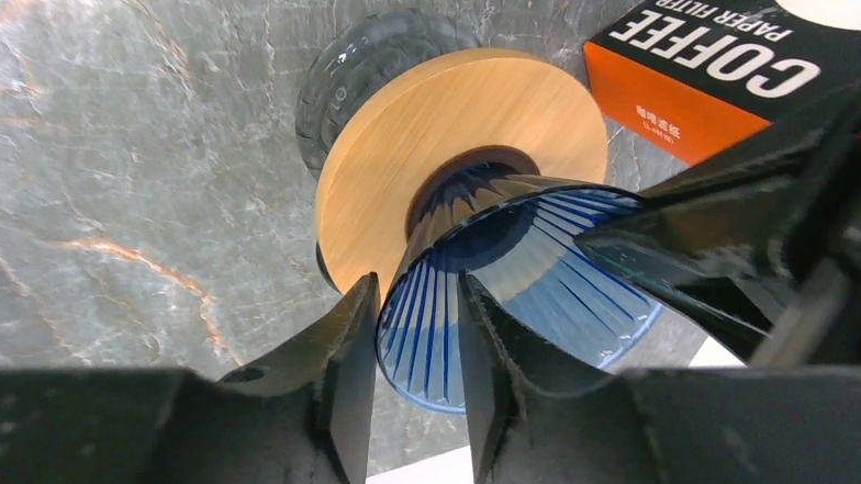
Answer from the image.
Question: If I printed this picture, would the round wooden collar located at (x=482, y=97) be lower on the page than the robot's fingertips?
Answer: No.

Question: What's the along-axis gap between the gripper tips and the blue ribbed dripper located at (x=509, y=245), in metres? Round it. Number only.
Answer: 0.04

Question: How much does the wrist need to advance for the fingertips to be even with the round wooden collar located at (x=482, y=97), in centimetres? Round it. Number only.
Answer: 5

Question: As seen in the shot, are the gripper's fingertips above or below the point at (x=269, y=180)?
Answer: Below.

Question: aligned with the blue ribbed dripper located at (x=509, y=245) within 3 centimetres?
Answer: No.

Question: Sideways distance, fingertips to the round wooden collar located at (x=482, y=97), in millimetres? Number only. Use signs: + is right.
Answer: 21

